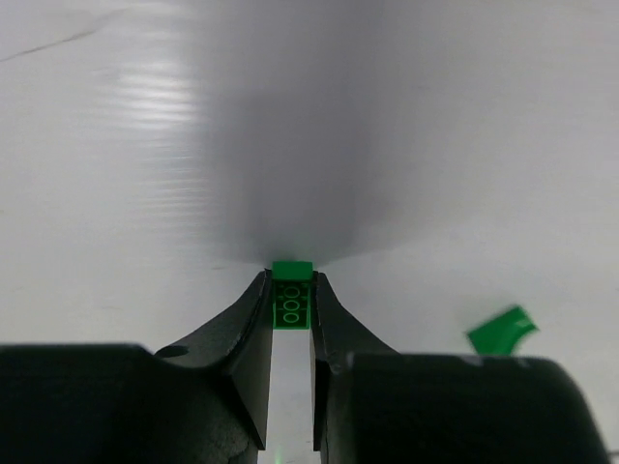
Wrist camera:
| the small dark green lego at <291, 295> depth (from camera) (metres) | 0.15 |
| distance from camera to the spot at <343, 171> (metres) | 0.13 |
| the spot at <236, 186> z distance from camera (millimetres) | 130 |
